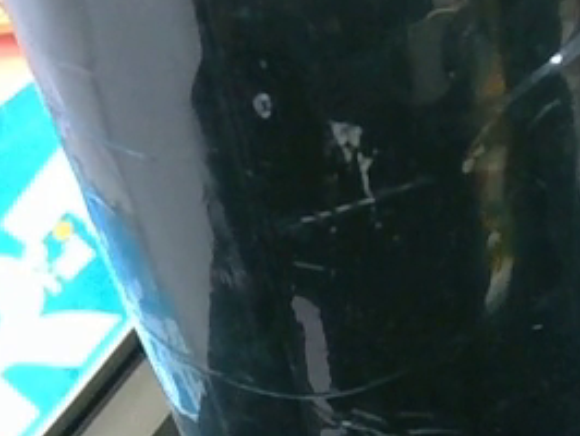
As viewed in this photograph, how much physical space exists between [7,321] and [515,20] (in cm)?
44.0

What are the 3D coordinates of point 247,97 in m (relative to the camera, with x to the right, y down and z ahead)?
(-0.003, -0.009, 0.067)

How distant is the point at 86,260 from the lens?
471mm

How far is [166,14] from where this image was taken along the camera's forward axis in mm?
66

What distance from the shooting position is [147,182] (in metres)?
0.076

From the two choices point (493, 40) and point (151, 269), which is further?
point (151, 269)

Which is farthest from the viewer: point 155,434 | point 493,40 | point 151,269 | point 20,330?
point 20,330

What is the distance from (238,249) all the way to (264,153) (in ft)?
0.033

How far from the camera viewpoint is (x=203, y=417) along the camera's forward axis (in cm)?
9.4

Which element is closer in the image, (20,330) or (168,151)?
(168,151)

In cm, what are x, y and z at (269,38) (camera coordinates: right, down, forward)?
(-0.1, -1.3, 6.4)

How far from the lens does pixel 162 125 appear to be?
7.1cm

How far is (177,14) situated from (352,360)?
0.107ft

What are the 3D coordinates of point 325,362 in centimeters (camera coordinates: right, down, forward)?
(0.3, 1.3, 7.8)

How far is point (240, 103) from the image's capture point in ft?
0.220

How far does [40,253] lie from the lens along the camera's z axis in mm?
482

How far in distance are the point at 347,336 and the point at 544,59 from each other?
1.15 inches

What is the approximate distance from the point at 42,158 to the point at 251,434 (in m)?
0.439

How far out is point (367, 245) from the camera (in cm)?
7.1

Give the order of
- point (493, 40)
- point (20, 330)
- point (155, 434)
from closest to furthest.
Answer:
point (493, 40), point (155, 434), point (20, 330)

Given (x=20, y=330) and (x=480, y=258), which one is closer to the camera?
(x=480, y=258)

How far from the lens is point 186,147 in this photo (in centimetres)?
7.1

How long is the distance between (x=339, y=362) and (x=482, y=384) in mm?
14
